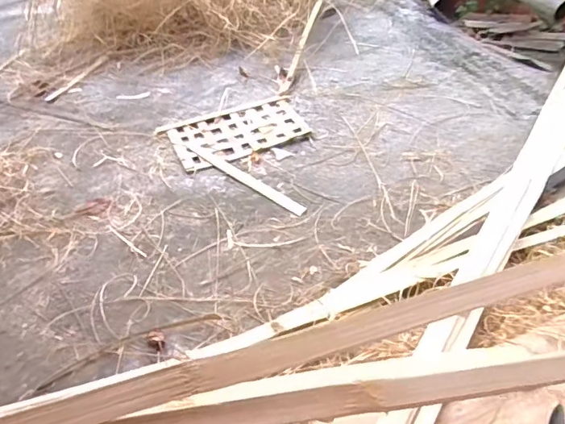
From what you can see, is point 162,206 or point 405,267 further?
point 162,206

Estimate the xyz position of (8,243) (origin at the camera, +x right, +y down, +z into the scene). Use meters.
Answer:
(-0.583, 0.068, 1.045)

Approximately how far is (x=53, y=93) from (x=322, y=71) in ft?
2.75

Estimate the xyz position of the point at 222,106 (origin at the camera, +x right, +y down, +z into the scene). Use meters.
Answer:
(-0.172, -0.301, 1.397)

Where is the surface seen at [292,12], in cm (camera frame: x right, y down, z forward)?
(3.6, -68.7, 169.1)

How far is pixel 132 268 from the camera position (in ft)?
3.24

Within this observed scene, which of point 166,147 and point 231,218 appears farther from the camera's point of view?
point 166,147

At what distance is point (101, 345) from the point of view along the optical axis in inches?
33.79

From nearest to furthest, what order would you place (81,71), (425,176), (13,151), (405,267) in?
(405,267) < (425,176) < (13,151) < (81,71)

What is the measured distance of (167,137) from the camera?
1311mm

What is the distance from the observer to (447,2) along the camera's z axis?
5.779ft

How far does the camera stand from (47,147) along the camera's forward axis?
4.273 feet

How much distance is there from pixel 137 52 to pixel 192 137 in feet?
1.75

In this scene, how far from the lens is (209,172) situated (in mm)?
1203

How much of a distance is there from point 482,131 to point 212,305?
0.82 metres

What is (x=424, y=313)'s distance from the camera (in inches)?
15.89

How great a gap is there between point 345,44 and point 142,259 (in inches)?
41.41

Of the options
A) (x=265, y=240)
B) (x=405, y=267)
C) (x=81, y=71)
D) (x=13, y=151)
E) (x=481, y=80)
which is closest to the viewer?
(x=405, y=267)

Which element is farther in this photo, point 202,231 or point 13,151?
point 13,151

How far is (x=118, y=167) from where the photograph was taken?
123.4 centimetres

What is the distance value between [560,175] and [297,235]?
60.3 cm

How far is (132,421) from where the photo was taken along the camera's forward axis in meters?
0.34

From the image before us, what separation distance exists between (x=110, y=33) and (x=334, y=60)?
76.4 centimetres
